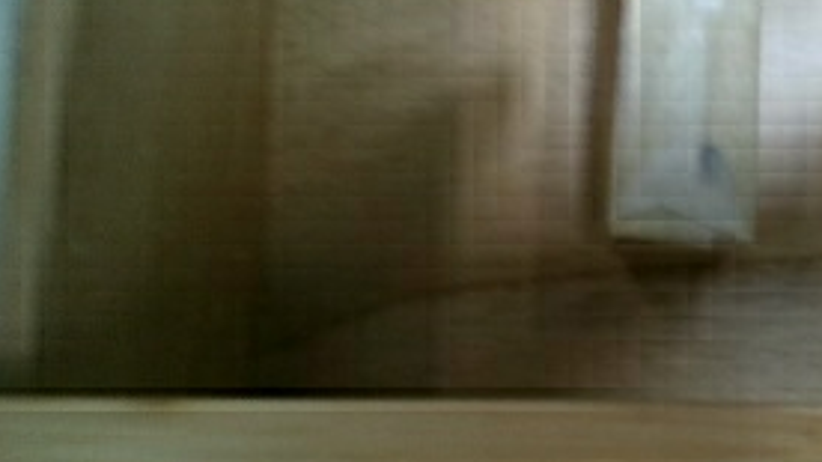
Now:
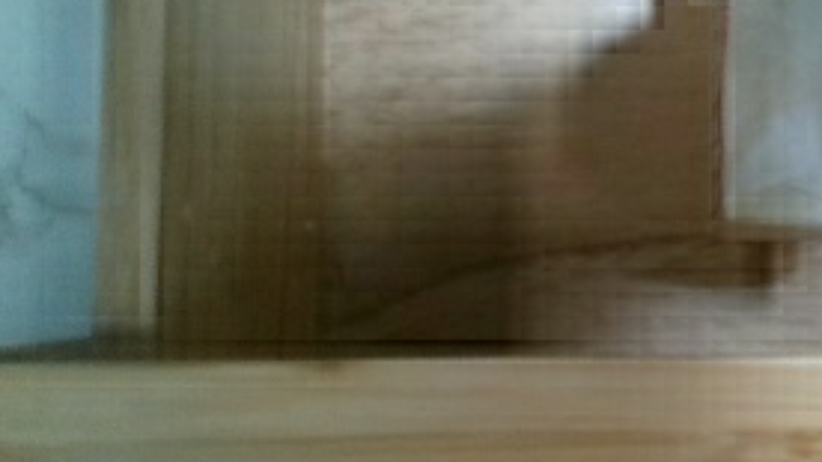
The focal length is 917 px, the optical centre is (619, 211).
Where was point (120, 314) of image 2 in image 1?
[3, 337]
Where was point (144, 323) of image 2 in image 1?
[24, 346]
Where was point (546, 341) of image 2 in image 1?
[468, 370]
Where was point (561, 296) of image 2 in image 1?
[483, 327]
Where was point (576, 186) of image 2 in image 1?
[501, 221]
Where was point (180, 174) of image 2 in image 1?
[68, 216]
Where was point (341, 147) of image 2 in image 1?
[278, 181]
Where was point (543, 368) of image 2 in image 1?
[356, 408]
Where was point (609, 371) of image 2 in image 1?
[417, 412]
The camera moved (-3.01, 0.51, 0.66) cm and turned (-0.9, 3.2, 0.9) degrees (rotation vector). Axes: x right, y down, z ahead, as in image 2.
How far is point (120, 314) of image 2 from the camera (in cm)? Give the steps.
In image 1: (3, 337)
Lens distortion: small
With the camera's turn undone = (3, 337) rotated by (0.9, -3.2, -0.9) degrees = (-71, 338)
Parallax in x = -71 - 120 = -191 px
Pixels from centre = -71 - 619 = -690 px
Depth = (focal length × move right - pixels from centre × move ahead) / parallax = (917 × (-3.01) - (-690) × 0.66) / (-191) = (-2760.17 - (-455.4)) / (-191) = -2304.77 / (-191) = 12.1 cm
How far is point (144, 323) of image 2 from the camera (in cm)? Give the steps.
In image 1: (24, 346)
Lens distortion: small
With the camera's turn undone = (24, 346) rotated by (0.9, -3.2, -0.9) degrees = (-48, 346)
Parallax in x = -48 - 144 = -192 px
Pixels from centre = -48 - 619 = -667 px
Depth = (focal length × move right - pixels from centre × move ahead) / parallax = (917 × (-3.01) - (-667) × 0.66) / (-192) = (-2760.17 - (-440.22)) / (-192) = -2319.95 / (-192) = 12.1 cm
